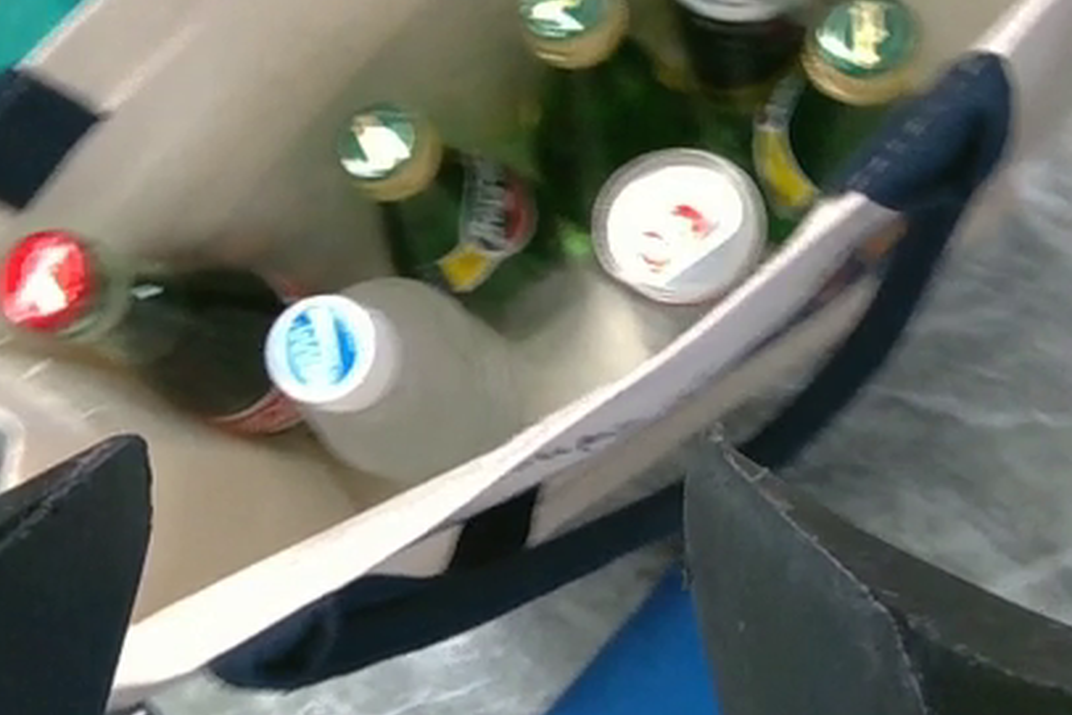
(1) Pretend the robot grabs the dark bottle at pixel 191,331 and brings it to the green bottle at pixel 605,106. Does the gripper carry it left or right in the frame?
[1] right
[2] left
Solution: 1
(2) In the frame, which way do you look from the dark bottle at pixel 191,331 to find the green bottle at pixel 605,106: down or up?
[1] up
[2] down
Solution: 1
(3) So the gripper opens to 0.6 in. Is the red cap at pixel 48,278 too wide for it?
[1] Yes
[2] No
Solution: 1
(4) To bring the green bottle at pixel 605,106 to the red cap at pixel 48,278, is the motion to the right or to the left in the image?
[1] left
[2] right
Solution: 1
(5) With respect to the picture, does the green bottle at pixel 605,106 head down or up to reach the red cap at pixel 48,278?
[1] down
[2] up
Solution: 1
